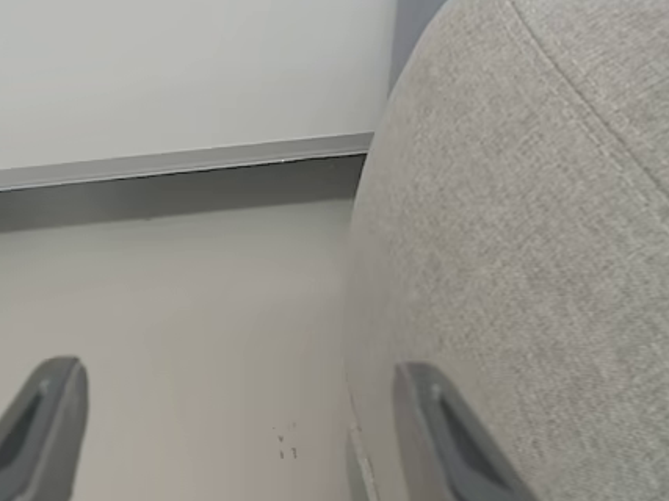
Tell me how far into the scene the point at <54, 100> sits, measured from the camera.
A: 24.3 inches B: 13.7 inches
A: 24.3 inches
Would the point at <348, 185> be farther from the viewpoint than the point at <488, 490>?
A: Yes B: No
A: Yes
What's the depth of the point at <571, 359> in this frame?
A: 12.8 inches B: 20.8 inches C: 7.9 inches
C: 7.9 inches
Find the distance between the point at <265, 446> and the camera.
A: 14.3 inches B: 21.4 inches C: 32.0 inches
B: 21.4 inches
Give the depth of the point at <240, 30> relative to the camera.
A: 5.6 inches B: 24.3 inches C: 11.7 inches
B: 24.3 inches
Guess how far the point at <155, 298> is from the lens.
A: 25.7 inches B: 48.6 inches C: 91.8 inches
A: 25.7 inches
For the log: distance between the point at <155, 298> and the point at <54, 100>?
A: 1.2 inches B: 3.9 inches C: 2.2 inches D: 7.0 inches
D: 7.0 inches
